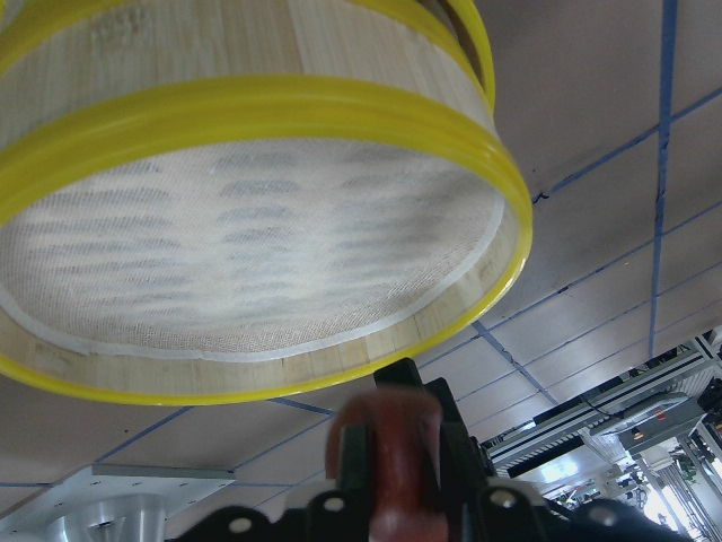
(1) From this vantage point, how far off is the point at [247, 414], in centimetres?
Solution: In camera coordinates, the point at [247, 414] has a depth of 61.7 centimetres.
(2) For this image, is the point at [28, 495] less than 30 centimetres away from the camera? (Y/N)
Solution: N
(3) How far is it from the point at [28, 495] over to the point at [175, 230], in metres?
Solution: The point at [175, 230] lies at a distance from the point at [28, 495] of about 0.574 metres.
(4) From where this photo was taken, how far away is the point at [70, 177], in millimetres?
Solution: Relative to the camera, the point at [70, 177] sits at a depth of 117 millimetres.
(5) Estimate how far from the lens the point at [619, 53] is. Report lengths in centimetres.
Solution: From the lens, the point at [619, 53] is about 34.6 centimetres away.
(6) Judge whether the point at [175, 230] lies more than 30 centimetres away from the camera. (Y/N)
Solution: N
